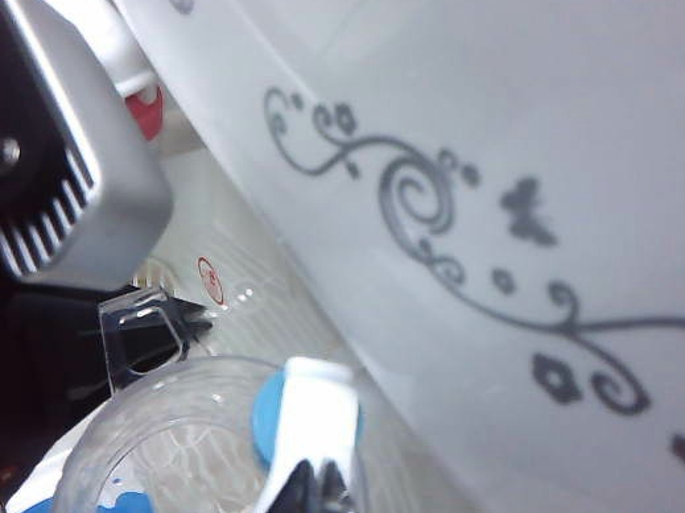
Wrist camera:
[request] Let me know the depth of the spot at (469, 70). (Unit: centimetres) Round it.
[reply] 6 cm
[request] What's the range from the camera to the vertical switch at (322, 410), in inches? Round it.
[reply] 5 in
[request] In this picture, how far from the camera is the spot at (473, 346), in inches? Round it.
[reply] 3 in
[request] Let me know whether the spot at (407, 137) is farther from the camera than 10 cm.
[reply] no
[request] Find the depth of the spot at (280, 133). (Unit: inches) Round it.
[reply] 4 in
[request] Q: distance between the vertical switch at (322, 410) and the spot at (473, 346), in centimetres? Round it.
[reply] 5 cm
